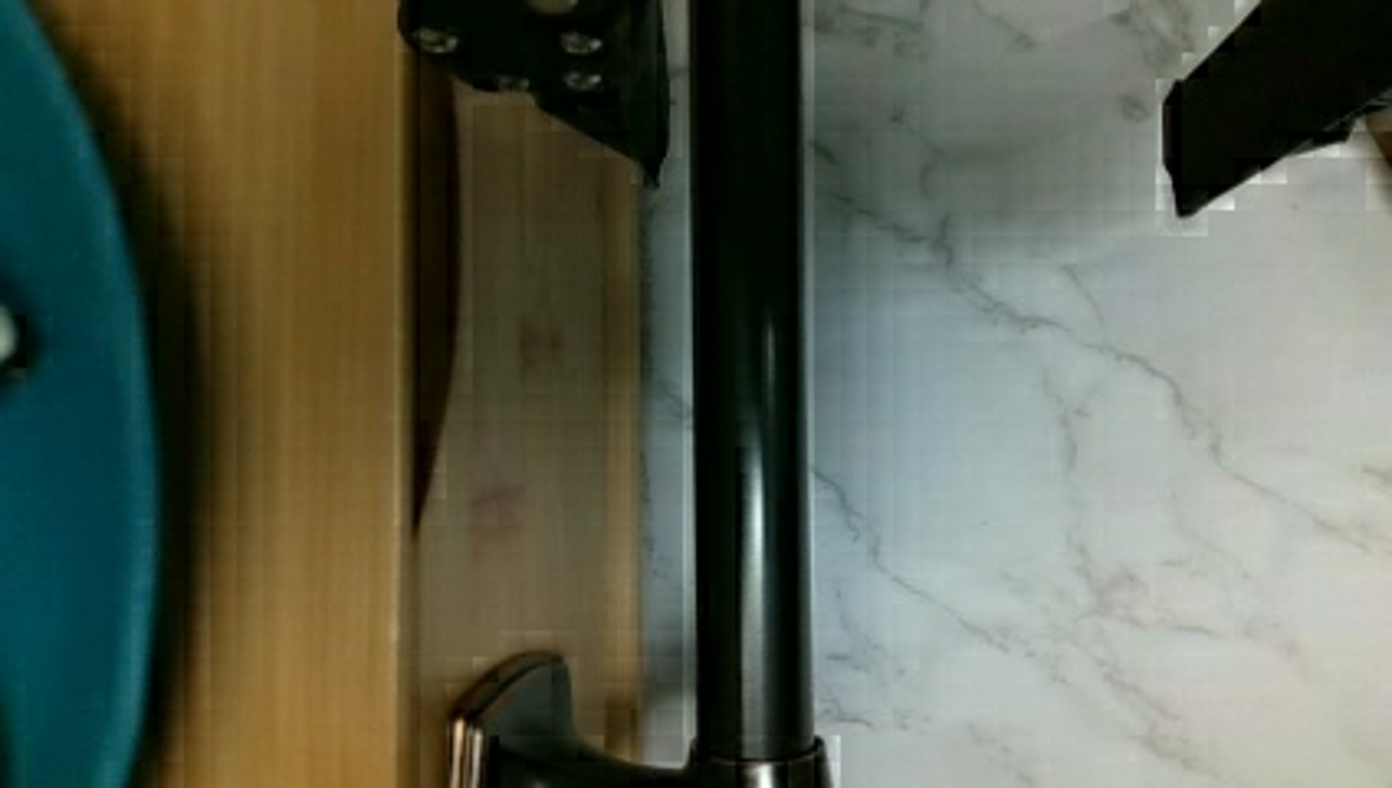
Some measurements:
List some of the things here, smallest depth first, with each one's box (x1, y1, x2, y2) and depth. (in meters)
- teal pot lid: [0, 0, 161, 788]; 0.149 m
- wooden drawer: [36, 0, 637, 788]; 0.158 m

